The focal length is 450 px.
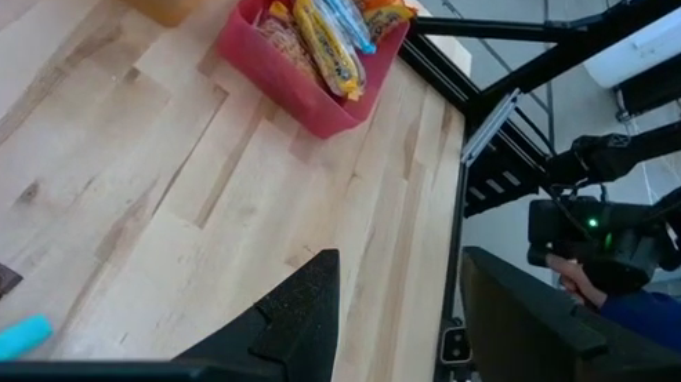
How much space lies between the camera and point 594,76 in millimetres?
4431

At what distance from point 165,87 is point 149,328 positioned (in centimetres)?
23.0

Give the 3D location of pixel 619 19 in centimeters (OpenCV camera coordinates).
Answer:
(38.7, -23.7, 59.5)

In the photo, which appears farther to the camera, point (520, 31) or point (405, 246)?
point (520, 31)

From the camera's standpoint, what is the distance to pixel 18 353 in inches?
11.86

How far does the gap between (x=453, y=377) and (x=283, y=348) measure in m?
0.513

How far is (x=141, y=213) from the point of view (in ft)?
1.282

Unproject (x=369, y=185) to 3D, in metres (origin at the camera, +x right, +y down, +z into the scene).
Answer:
(0.038, -0.007, 0.577)

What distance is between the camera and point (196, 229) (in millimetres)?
415

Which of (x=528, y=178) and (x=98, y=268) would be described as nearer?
(x=98, y=268)

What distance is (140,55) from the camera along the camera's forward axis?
0.443 metres

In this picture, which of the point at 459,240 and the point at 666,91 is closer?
the point at 459,240

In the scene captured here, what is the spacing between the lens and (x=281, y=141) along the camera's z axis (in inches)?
20.24

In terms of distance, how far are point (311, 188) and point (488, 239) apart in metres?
1.846

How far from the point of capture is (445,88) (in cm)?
76.7

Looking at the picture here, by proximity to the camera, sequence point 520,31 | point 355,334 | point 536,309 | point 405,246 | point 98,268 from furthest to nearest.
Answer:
point 520,31 > point 405,246 > point 355,334 > point 98,268 > point 536,309

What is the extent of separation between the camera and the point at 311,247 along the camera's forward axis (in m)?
0.486

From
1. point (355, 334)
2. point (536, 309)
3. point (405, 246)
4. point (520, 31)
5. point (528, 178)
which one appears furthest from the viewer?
point (528, 178)

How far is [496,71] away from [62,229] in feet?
9.074

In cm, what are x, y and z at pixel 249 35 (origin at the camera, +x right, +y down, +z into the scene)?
(-9.3, -16.0, 46.2)

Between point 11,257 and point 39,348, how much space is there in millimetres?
67

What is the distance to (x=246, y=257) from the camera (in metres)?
0.436

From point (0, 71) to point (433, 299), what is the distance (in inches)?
19.70
